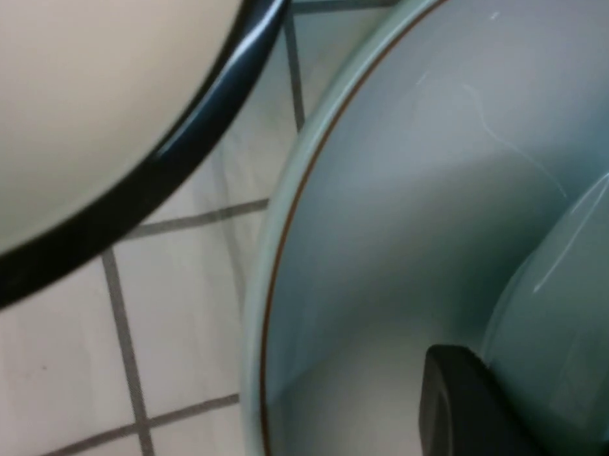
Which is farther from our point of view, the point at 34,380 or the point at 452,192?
the point at 452,192

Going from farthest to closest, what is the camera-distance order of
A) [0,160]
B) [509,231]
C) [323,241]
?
[509,231], [323,241], [0,160]

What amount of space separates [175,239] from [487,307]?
71 mm

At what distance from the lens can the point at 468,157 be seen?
0.423ft

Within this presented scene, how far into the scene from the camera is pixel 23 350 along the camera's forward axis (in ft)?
0.331

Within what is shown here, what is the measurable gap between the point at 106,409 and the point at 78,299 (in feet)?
0.073

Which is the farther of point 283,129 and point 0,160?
point 283,129

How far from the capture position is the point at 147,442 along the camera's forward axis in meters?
0.114

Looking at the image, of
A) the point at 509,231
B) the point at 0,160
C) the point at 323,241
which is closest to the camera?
the point at 0,160

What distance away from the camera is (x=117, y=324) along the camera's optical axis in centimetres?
10.8

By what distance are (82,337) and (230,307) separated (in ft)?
0.096

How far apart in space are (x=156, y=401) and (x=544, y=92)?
4.22 inches

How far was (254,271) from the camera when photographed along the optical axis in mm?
109

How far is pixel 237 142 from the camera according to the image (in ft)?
0.379

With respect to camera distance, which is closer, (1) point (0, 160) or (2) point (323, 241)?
(1) point (0, 160)

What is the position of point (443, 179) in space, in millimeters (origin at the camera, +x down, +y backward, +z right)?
(-10, -127, 29)

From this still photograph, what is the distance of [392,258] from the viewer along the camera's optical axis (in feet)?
0.402

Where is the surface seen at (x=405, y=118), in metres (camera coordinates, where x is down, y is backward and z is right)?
(-0.022, -0.119, 0.020)

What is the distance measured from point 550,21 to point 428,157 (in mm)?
42

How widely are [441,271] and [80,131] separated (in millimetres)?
79

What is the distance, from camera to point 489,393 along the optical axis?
97mm

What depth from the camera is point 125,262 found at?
108 mm

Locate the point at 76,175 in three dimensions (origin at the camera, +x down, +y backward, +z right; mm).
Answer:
(-9, -95, -38)
